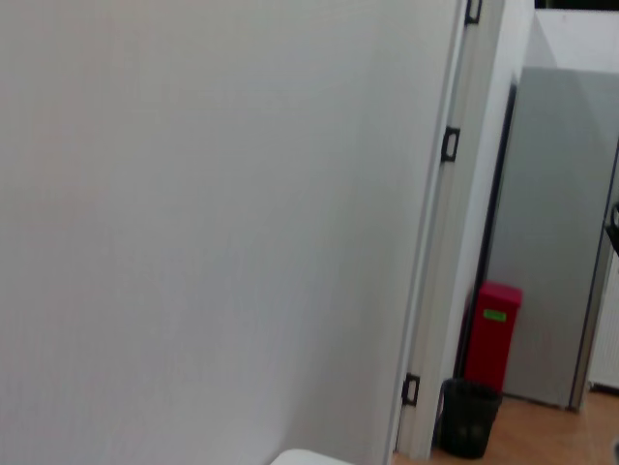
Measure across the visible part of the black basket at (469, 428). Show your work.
True span ≈ 17.1 cm
Opposite edges: (442, 411), (490, 427)
Span in the image = √((490 - 442)² + (427 - 411)²) = 51 px
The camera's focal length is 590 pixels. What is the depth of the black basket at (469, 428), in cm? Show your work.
Depth = focal length · true span / span in the image = 590 · 17.1 / 51 = 197.8 cm
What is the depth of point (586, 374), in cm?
262.2
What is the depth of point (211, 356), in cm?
50.8
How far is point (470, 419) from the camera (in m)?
2.08
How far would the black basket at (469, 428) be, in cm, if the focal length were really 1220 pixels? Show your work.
Depth = focal length · true span / span in the image = 1220 · 17.1 / 51 = 409.1 cm
